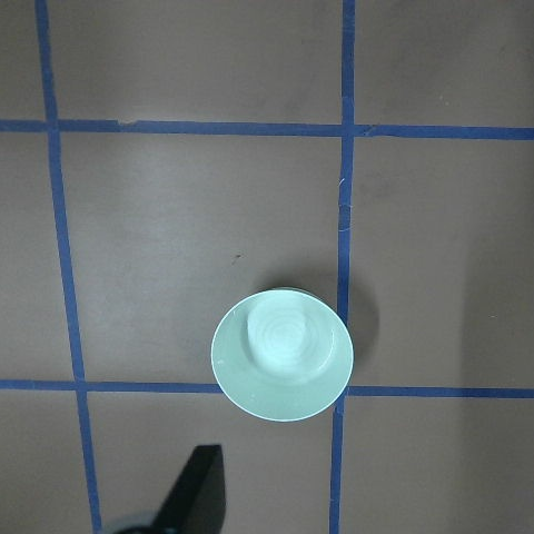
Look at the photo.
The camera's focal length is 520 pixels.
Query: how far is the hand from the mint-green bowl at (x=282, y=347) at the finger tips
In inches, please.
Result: roughly 12.6 in
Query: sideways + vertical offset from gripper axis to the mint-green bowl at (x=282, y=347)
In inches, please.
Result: 2.6 in left, 2.0 in down
